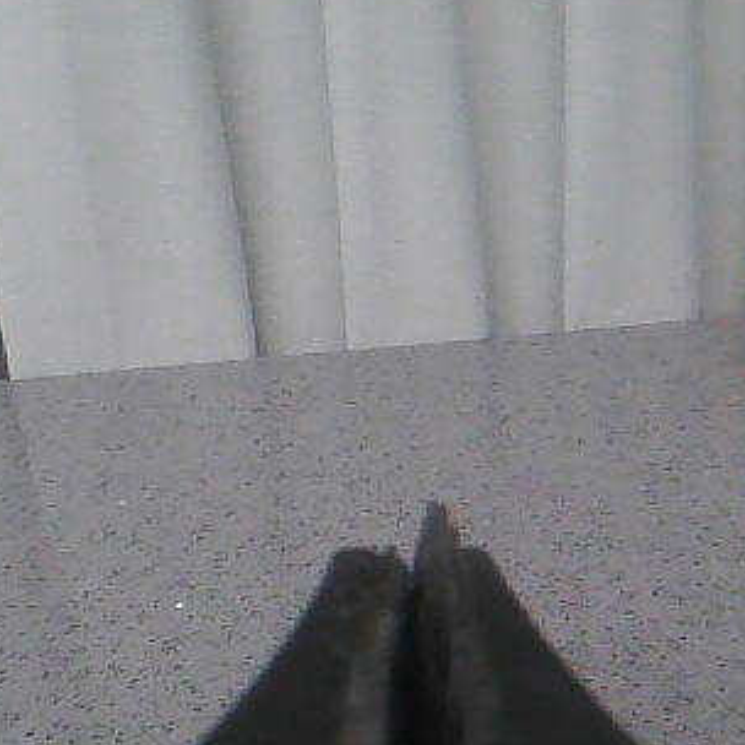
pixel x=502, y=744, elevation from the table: 202 mm
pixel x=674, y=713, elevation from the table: 0 mm
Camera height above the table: 254 mm
